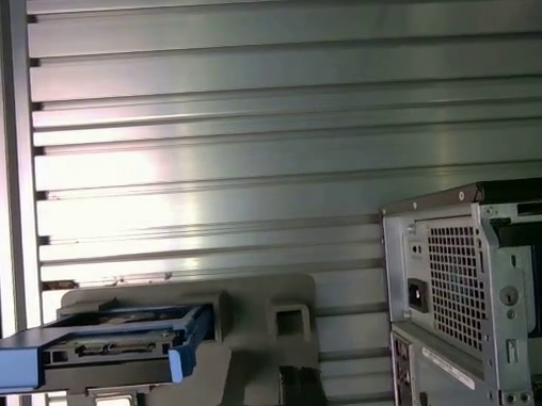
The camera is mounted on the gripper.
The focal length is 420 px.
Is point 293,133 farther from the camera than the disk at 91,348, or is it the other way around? point 293,133
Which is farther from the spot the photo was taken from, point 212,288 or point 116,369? point 212,288
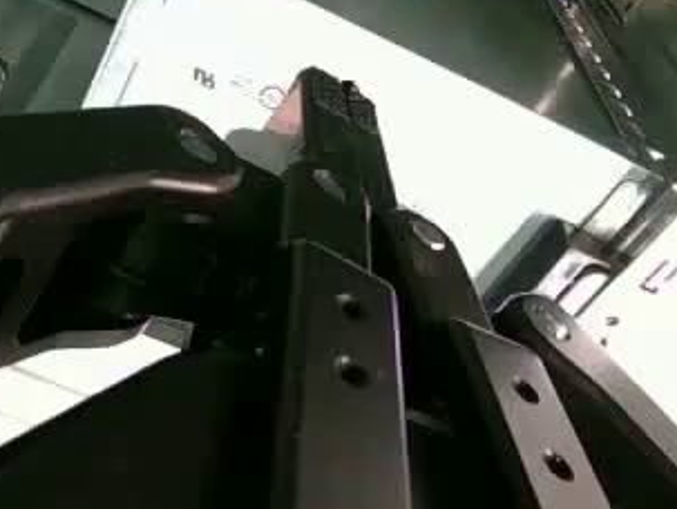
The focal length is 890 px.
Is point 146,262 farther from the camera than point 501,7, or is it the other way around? point 501,7
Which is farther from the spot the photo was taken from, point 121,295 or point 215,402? point 121,295
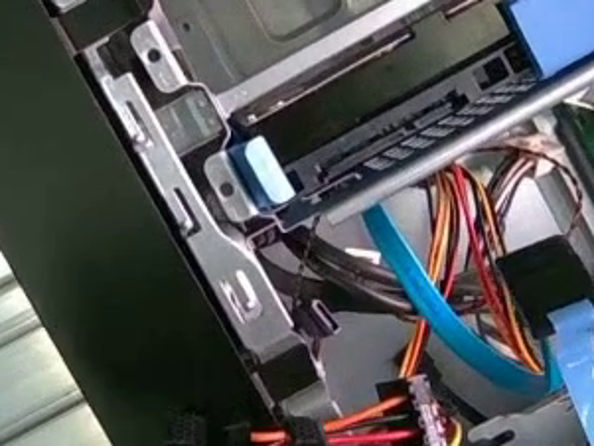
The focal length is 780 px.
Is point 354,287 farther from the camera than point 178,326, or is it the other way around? point 354,287
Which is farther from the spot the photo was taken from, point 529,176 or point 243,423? point 529,176
